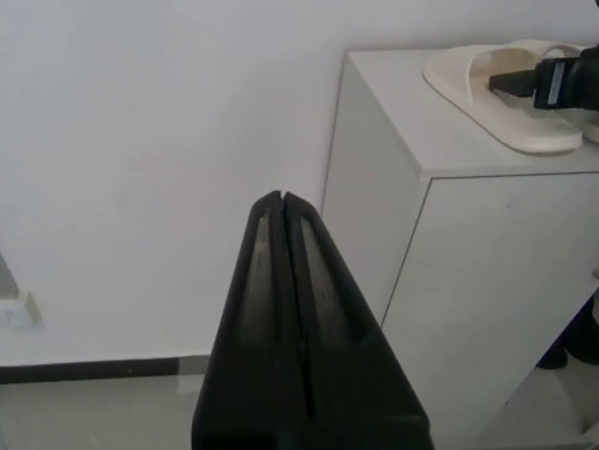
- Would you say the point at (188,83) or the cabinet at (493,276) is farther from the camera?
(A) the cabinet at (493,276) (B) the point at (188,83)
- B
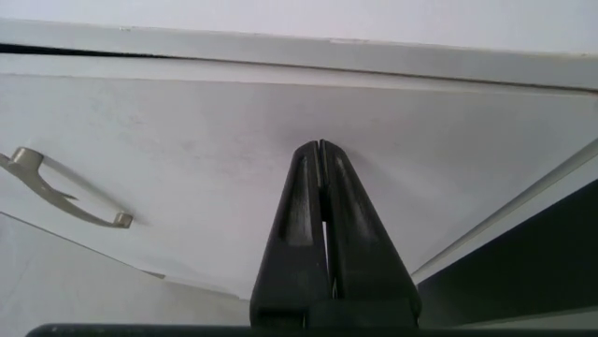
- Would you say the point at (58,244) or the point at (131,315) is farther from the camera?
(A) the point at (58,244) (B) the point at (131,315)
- A
